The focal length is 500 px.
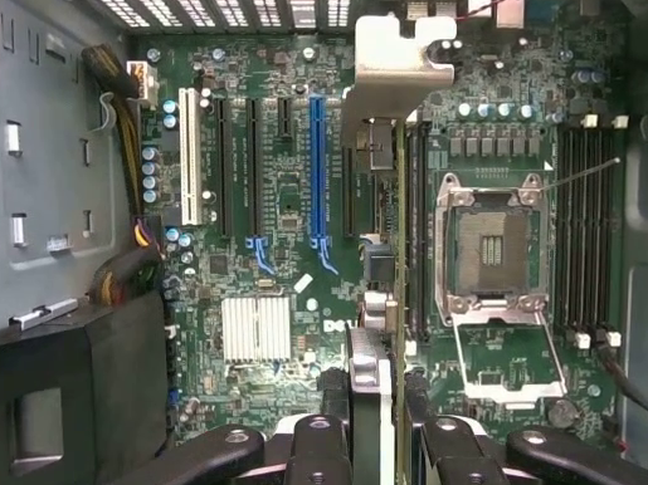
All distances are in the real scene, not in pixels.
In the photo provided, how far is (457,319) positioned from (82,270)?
0.736 ft

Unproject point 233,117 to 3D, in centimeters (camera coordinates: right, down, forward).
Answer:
(-5.9, -8.2, 32.4)

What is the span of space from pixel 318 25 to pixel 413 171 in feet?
0.360

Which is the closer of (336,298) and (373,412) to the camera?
(373,412)

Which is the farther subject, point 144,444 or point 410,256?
point 410,256

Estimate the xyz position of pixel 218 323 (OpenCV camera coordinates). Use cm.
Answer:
(-7.0, 5.4, 33.5)

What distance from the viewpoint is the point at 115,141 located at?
305mm

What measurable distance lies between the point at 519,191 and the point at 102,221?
0.259 metres

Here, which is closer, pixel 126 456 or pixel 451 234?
pixel 126 456

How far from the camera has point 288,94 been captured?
1.060 ft

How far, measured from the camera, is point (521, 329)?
334 mm

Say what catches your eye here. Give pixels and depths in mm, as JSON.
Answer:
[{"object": "gpu", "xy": [379, 430], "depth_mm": 127}, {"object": "processor socket", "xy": [493, 249], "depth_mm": 328}]

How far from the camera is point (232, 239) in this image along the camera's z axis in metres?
0.330

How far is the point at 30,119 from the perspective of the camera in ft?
0.729

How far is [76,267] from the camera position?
0.259 meters

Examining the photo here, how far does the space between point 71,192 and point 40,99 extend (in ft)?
0.157

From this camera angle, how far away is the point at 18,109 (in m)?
0.213

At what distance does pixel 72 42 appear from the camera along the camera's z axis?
25.6 cm
